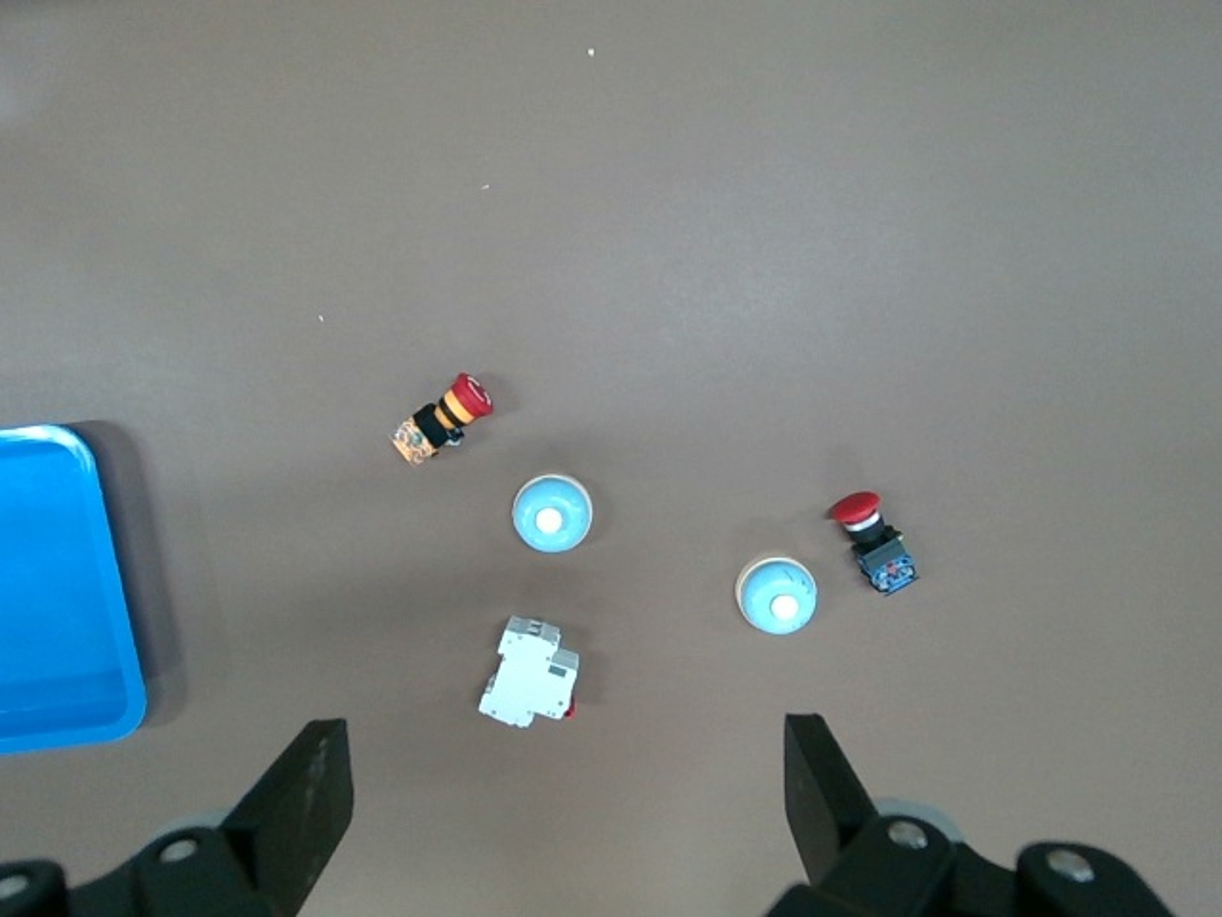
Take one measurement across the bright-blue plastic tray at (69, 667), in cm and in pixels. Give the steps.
Real size ≈ 25.7 cm
Edges: (73, 434), (73, 744)
Size in pixels = 744 − 434 = 310 px
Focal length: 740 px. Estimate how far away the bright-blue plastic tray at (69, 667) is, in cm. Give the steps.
Distance = focal length × real size ÷ size in pixels = 740 × 25.7 ÷ 310 = 61.3 cm
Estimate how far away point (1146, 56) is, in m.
0.552
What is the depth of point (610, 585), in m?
0.614
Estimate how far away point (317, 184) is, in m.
0.571
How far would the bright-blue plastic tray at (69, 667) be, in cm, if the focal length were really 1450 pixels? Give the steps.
Distance = focal length × real size ÷ size in pixels = 1450 × 25.7 ÷ 310 = 120.2 cm
